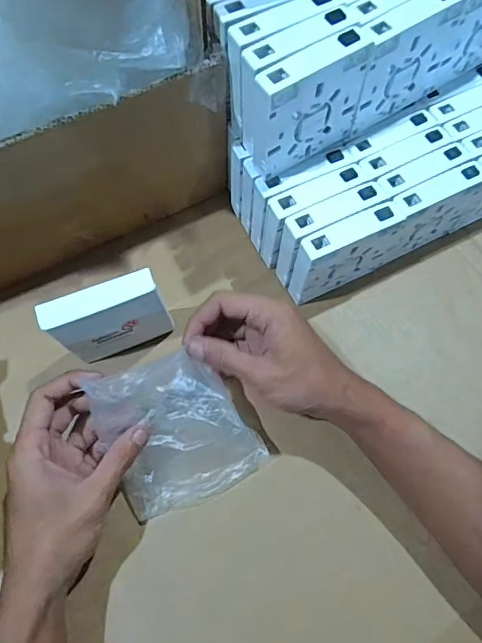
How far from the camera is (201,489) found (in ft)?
1.179

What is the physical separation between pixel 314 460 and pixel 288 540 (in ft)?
0.211

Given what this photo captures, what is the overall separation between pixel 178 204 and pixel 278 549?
0.319 metres

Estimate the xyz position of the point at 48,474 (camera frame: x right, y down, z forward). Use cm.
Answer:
(-12.8, 10.1, 30.6)

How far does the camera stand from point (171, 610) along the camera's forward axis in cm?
33.7

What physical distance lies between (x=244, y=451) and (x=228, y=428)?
0.023 metres

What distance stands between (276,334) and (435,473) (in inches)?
5.69

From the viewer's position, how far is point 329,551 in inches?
13.92

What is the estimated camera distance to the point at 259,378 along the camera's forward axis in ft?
1.068

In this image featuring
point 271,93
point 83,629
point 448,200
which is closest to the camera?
point 271,93

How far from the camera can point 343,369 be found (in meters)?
0.329

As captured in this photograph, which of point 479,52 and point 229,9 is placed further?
point 479,52

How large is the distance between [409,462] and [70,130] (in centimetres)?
33.0

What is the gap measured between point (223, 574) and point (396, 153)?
36.2cm

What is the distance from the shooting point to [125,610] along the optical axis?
13.23 inches

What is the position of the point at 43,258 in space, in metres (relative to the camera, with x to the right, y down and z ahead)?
(-0.181, -0.058, 0.424)

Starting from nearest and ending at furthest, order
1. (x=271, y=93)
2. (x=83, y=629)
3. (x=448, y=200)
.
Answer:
(x=271, y=93)
(x=83, y=629)
(x=448, y=200)

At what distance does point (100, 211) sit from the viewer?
0.403m

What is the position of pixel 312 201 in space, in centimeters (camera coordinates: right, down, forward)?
(5.6, -9.5, 36.5)

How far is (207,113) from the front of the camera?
14.40 inches

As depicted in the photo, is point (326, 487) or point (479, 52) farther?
point (479, 52)

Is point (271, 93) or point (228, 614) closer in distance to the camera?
point (271, 93)

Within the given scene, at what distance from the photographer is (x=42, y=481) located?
0.301m
